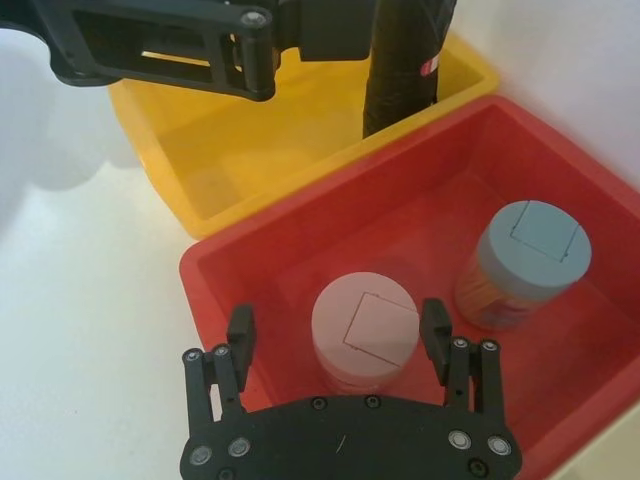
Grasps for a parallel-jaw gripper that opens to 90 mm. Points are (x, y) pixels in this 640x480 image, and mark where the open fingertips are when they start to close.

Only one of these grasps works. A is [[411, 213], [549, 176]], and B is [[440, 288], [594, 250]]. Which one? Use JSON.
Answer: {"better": "B", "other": "misses"}

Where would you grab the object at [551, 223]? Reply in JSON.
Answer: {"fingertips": [[465, 225], [571, 312]]}

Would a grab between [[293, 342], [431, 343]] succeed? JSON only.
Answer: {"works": true}

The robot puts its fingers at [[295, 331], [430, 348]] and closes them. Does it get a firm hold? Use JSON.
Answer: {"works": true}

